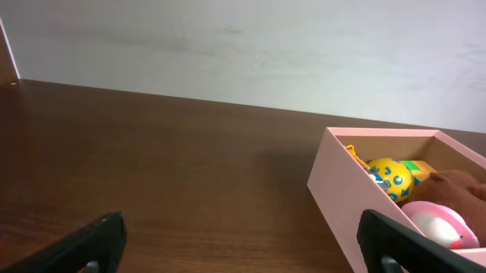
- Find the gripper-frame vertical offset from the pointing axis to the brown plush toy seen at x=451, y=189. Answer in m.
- In the gripper's frame, the vertical correction needed to align with the brown plush toy seen at x=451, y=189 is 0.110 metres down.
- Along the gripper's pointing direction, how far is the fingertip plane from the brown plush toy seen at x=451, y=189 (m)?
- About 0.161 metres.
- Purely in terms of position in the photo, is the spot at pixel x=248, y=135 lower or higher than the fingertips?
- The spot at pixel x=248, y=135 is higher in the photo.
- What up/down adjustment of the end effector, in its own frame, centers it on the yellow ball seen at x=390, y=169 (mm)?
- In the tool frame, the vertical correction needed to align with the yellow ball seen at x=390, y=169 is 115 millimetres down.
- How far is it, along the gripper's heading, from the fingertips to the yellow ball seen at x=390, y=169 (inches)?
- About 8.3 inches.
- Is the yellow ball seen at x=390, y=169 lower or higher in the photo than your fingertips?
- In the photo, the yellow ball seen at x=390, y=169 appears higher than the fingertips.
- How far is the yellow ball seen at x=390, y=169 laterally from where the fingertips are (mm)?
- For the yellow ball seen at x=390, y=169: 201 millimetres right.
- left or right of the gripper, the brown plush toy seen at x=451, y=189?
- Right, no doubt.
